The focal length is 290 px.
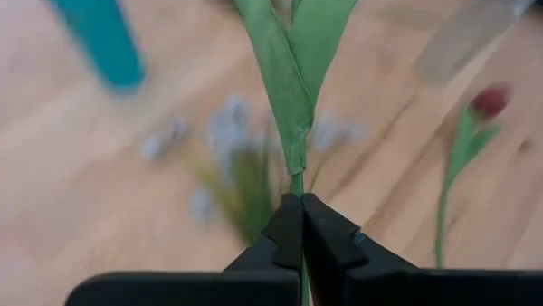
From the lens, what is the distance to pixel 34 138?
0.294m

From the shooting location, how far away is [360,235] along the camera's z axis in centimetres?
7.1

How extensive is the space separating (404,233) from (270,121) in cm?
19.1

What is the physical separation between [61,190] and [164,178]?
0.313ft

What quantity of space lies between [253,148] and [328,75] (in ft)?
0.489

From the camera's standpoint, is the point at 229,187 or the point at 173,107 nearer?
the point at 229,187

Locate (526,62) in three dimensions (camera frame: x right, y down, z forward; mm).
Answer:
(395, -140, 455)

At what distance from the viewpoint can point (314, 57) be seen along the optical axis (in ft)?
0.341

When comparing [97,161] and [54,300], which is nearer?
[54,300]

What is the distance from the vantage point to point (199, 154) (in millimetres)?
313

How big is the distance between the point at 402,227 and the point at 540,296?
0.998 ft

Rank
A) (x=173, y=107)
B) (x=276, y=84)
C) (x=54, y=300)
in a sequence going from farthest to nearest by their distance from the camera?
(x=173, y=107), (x=54, y=300), (x=276, y=84)

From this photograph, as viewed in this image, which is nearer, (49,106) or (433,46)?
(49,106)

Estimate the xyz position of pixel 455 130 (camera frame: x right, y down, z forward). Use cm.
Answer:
(23.7, -2.9, 37.7)

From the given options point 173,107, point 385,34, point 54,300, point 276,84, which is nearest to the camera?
point 276,84

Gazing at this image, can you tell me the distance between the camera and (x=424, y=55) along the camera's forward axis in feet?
1.241

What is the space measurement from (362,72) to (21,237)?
0.415m

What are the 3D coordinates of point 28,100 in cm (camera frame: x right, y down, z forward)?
(-26.0, -5.6, 31.0)

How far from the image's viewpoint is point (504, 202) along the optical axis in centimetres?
34.4

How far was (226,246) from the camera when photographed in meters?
0.278

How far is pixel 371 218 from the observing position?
311 mm

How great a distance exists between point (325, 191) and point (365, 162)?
0.207ft

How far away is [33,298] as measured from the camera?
9.39 inches
